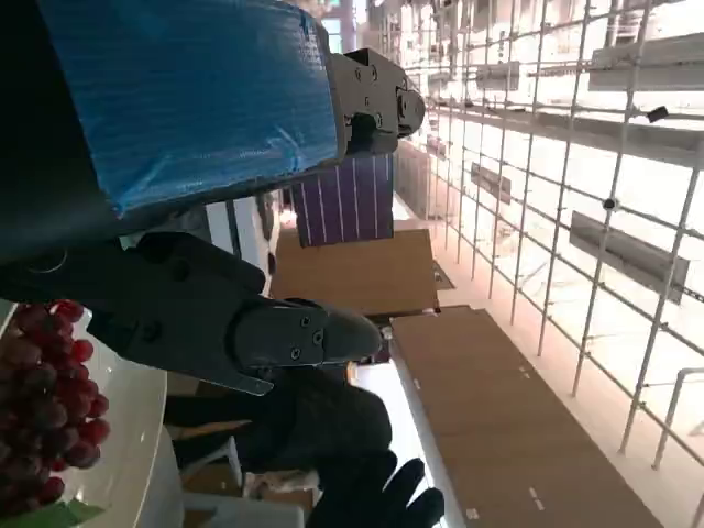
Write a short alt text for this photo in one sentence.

A black robot gripper with blue tape on it is next to a bowl of red fruit, with a white wire grid in the background.

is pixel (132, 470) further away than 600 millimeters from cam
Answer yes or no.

No

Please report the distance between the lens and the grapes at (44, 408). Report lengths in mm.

275

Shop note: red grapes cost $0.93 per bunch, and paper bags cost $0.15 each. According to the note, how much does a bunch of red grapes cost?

A bunch of red grapes costs $0.93.

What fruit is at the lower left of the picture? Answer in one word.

Grapes

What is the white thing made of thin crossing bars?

It is a wire grid panel.

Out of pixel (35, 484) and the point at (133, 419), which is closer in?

pixel (35, 484)

